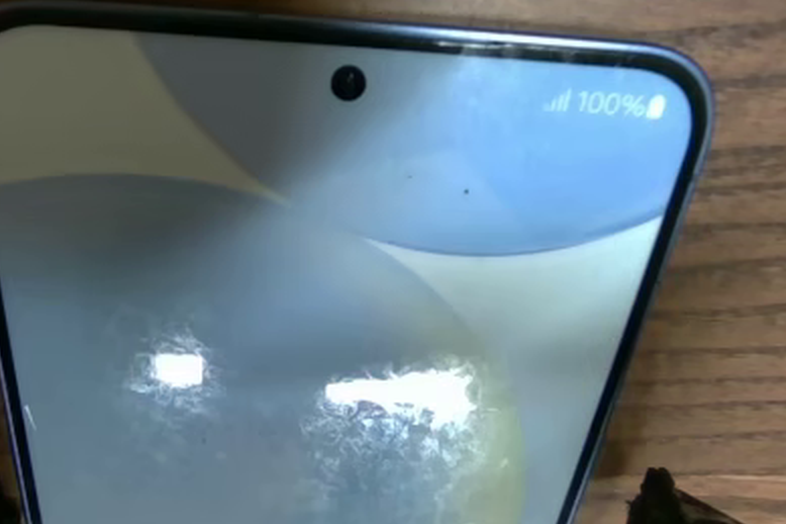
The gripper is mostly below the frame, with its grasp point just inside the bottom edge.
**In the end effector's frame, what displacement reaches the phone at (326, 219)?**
0.0 inches to the right, 1.8 inches up, 0.1 inches forward

